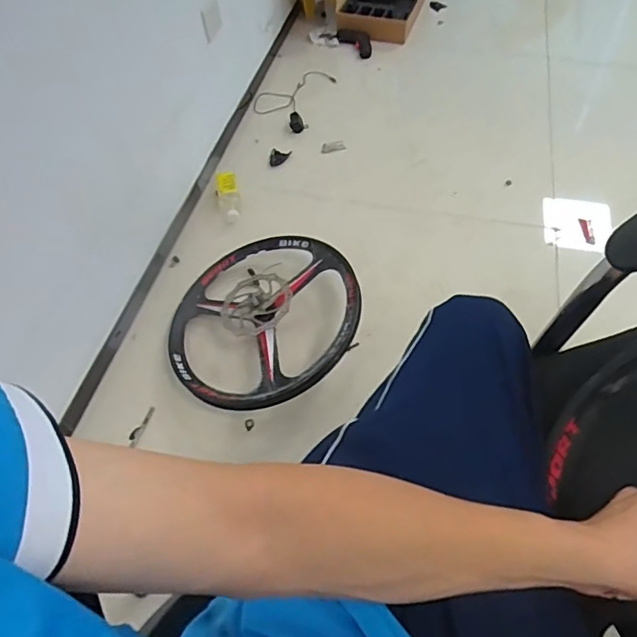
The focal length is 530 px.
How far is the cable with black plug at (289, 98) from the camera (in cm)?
174.5
